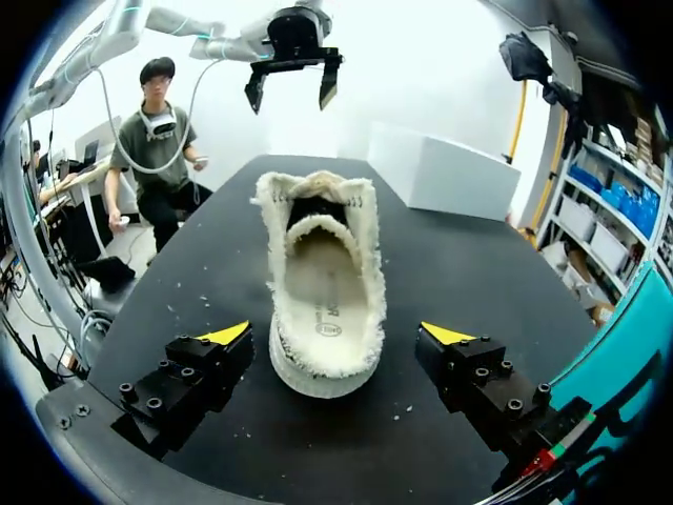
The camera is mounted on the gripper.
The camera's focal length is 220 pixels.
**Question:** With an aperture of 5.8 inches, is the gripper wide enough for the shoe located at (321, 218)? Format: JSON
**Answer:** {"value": true}

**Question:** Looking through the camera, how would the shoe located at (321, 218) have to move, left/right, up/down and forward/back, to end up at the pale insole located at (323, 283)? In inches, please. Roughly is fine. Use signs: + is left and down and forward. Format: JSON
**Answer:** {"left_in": 0, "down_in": 2, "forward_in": 1}

